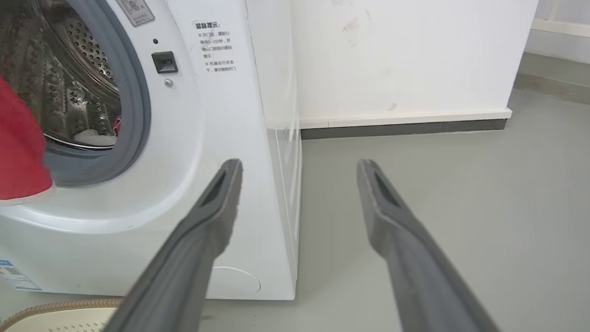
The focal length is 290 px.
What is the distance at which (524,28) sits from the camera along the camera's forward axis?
0.783 m

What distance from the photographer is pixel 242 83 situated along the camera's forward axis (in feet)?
0.970

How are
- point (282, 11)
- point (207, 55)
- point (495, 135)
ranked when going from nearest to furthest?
point (207, 55)
point (282, 11)
point (495, 135)

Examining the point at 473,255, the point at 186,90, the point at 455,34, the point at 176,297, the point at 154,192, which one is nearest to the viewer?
the point at 176,297

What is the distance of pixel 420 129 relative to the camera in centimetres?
99.7

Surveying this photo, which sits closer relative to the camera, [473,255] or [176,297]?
[176,297]

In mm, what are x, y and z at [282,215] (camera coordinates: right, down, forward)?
(-19, 73, 440)

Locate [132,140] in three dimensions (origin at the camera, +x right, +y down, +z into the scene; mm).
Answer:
(-208, -33, 369)

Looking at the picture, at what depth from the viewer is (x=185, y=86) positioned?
1.050 ft

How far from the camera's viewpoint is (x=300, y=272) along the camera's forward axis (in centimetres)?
64.2

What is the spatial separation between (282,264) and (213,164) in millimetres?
226

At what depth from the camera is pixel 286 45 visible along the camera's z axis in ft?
1.926

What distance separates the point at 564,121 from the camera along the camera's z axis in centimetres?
97.3

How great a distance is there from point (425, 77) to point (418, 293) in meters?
0.955

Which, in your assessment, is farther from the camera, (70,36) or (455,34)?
(455,34)

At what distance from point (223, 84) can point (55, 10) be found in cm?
66.6

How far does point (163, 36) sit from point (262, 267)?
1.242 ft

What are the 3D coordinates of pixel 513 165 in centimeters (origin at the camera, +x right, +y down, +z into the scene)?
(63.1, -0.2, 83.0)

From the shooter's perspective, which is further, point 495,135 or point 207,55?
point 495,135

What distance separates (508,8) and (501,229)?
0.596 metres

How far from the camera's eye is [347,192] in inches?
32.38

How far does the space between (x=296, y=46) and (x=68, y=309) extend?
80.3 centimetres

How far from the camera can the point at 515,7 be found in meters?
0.757
